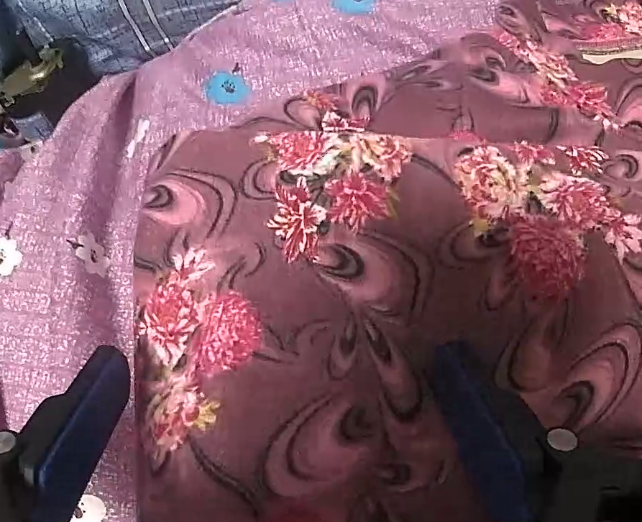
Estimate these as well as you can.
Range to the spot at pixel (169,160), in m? 0.153 meters
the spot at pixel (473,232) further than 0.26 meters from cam no
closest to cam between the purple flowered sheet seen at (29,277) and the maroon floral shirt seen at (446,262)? the maroon floral shirt
